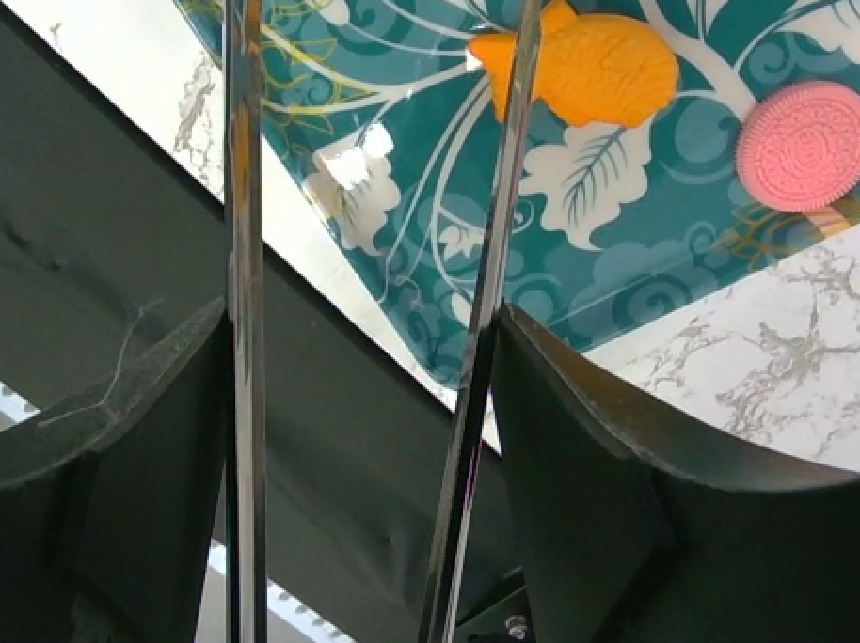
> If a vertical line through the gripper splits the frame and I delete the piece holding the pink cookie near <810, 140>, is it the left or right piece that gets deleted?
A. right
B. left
A
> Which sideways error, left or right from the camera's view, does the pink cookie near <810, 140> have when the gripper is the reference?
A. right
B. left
A
